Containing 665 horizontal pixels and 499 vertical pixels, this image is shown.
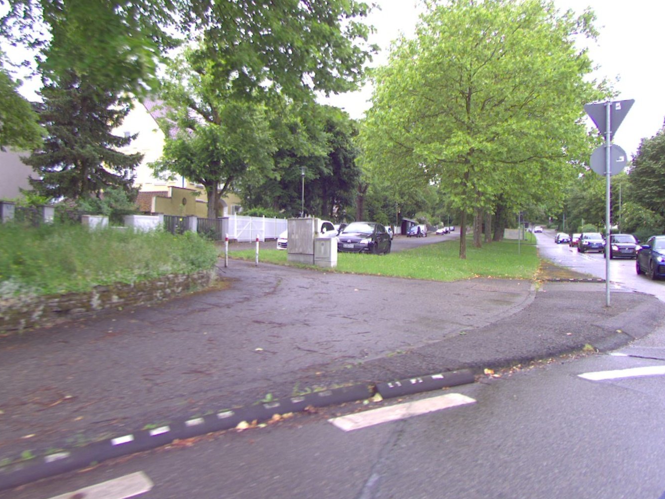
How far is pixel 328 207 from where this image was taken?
64303 mm

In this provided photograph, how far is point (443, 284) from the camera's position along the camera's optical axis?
491 inches

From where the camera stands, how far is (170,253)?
9.47m

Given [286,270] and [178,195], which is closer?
[286,270]

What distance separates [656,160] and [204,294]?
47.1m

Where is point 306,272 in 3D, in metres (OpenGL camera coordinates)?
(-0.75, -0.61, -13.92)

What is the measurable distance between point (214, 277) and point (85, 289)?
4.29 meters

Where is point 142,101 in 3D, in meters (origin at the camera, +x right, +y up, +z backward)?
(-1.94, 1.46, -4.90)

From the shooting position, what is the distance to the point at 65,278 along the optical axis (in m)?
6.67

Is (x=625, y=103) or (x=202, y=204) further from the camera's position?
(x=202, y=204)

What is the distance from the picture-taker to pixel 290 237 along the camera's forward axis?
639 inches

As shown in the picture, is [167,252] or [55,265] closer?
[55,265]

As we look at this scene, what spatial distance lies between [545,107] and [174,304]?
60.9 ft

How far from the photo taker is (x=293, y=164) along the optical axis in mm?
40608

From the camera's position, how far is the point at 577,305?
957 cm

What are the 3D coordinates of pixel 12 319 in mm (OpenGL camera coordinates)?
(-3866, -811, -5778)

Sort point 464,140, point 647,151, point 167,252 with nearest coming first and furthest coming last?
1. point 167,252
2. point 464,140
3. point 647,151

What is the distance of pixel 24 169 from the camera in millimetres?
22960

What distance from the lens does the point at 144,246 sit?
30.3 feet

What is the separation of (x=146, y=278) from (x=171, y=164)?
22198mm

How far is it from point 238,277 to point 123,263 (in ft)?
13.2

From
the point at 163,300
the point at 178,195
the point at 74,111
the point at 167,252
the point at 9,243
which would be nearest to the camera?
the point at 9,243

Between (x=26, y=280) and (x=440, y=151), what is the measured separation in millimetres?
16241
